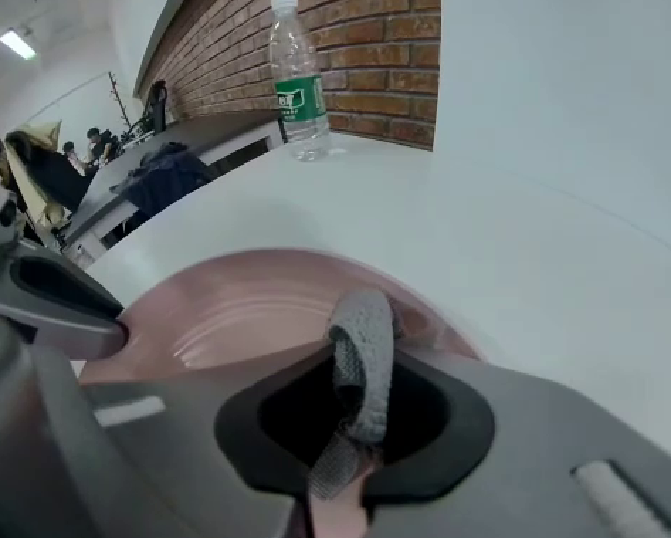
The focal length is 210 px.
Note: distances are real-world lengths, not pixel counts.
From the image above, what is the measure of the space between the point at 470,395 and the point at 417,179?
23.3cm

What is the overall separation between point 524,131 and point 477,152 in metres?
0.067

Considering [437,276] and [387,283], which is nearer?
[387,283]

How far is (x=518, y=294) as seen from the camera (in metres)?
0.124

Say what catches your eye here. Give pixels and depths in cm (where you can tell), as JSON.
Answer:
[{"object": "grey knitted cloth", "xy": [362, 359], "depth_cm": 8.3}, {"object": "brick wall", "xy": [359, 7]}]

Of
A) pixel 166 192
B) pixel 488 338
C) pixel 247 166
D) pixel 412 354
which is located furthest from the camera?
pixel 166 192

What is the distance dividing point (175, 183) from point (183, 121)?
3.859ft

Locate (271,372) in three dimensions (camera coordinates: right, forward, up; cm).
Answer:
(-2.2, 7.3, -3.6)

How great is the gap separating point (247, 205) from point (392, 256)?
7.25 inches

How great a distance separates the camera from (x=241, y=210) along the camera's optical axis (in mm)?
239

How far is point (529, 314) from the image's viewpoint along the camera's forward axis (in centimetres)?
11.3

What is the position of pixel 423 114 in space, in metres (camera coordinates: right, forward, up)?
(0.195, 0.381, 0.345)

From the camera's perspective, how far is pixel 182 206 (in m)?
0.275

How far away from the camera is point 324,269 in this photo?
133 mm

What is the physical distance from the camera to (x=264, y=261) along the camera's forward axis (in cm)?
14.2

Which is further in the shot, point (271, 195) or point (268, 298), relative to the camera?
point (271, 195)

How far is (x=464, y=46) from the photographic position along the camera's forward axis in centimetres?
13.7

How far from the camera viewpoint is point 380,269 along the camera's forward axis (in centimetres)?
15.9
